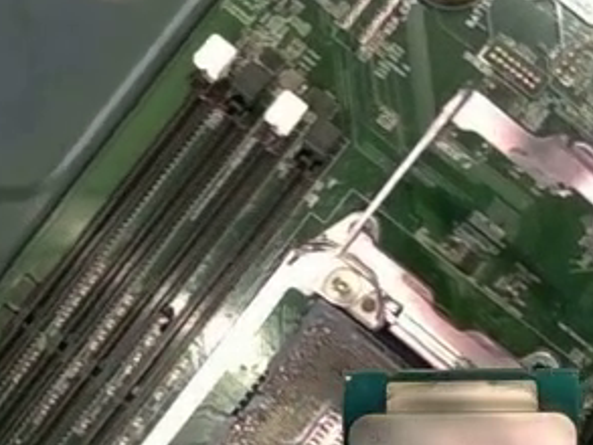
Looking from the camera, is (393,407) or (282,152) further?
(282,152)

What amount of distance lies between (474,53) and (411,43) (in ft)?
0.051

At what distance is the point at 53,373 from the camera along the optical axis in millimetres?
208

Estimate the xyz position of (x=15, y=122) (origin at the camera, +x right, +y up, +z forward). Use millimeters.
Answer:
(-55, 20, 166)

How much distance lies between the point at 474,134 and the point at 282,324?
0.066 metres

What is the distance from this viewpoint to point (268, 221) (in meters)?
0.198

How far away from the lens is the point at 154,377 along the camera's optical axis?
0.674ft

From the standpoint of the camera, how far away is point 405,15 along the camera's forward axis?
7.65 inches

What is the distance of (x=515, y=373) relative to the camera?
157 mm

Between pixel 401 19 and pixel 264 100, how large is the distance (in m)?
0.039

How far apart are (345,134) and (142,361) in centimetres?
7.4

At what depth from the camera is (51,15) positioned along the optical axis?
14.9 centimetres

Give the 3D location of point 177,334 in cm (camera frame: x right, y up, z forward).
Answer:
(-2.8, -2.7, 20.4)

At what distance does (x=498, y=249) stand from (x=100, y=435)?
107 mm

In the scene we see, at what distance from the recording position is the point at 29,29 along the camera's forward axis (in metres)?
0.146

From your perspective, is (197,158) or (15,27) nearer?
(15,27)

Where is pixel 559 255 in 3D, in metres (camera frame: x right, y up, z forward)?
(0.064, -0.008, 0.191)

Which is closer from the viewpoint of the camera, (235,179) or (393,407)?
(393,407)

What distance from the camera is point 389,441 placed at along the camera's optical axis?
0.154 m

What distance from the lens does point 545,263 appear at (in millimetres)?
192

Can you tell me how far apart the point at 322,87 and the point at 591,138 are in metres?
0.068
